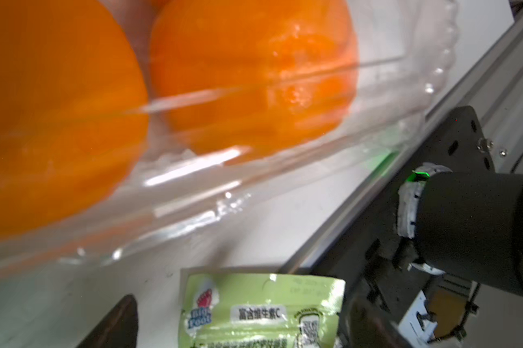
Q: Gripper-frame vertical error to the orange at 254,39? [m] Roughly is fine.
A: 0.08 meters up
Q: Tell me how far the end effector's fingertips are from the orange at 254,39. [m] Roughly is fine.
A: roughly 0.08 meters
